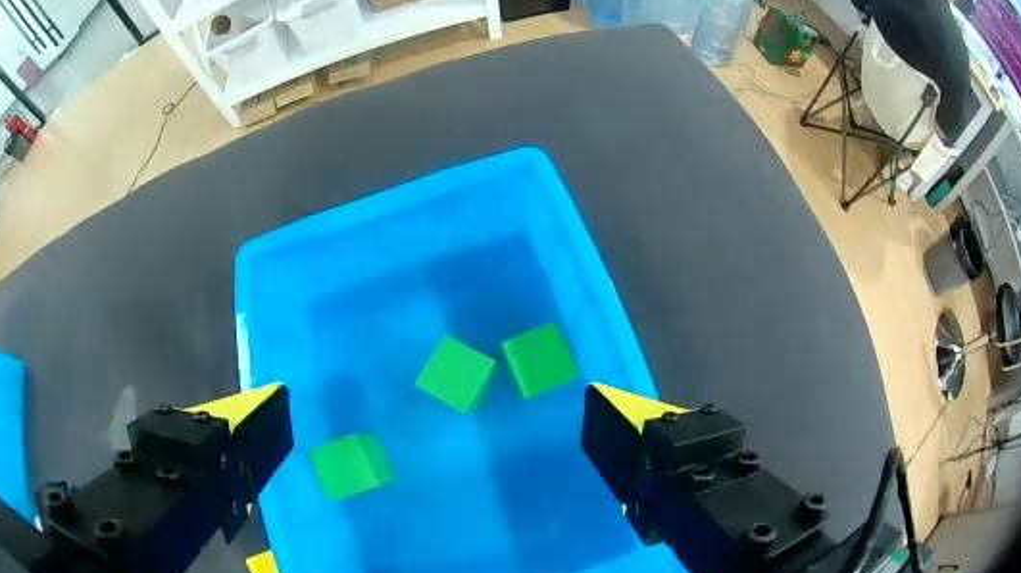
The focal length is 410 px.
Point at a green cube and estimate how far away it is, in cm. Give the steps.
Pixel: (458, 372)
Edges: (430, 359), (483, 389)
Apparent size = sqrt((483 - 430)^2 + (389 - 359)^2) = 61 px
True size ≈ 3.0 cm
Depth = focal length * true size / apparent size = 410 * 3.0 / 61 = 20.2 cm
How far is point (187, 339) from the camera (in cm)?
26.0
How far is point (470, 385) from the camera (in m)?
0.186
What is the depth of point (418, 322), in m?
0.235
